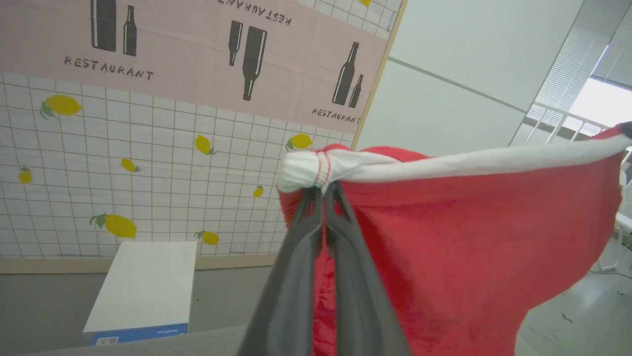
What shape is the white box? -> The white box is rectangular.
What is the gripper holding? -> It is holding a red cloth item with a white edge.
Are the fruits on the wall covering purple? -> No, they're yellow.
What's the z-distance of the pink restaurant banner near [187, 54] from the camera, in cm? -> I'd estimate 57.3 cm.
